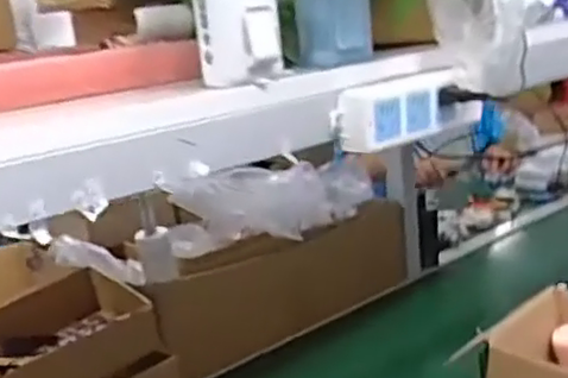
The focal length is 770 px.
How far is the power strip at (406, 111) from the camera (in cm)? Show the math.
Edges: (335, 129), (479, 100)
Physical span ≈ 13.2 cm
Span in the image = √((479 − 335)² + (129 − 100)²) = 147 px
Distance = focal length × physical span ÷ span in the image = 770 × 13.2 ÷ 147 = 69.1 cm
